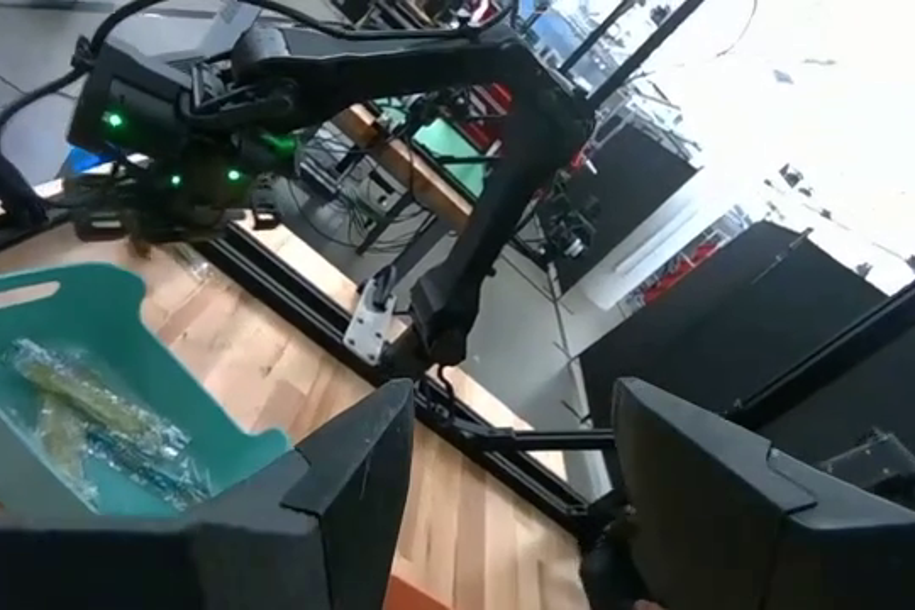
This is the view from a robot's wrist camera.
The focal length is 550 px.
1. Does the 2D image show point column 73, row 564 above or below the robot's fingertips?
below
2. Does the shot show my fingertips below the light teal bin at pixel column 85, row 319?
yes
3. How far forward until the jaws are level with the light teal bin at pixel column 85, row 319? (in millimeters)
about 281 millimeters
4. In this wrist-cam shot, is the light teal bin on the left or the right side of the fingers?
left
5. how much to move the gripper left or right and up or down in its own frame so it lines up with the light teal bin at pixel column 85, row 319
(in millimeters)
left by 299 millimeters and down by 90 millimeters
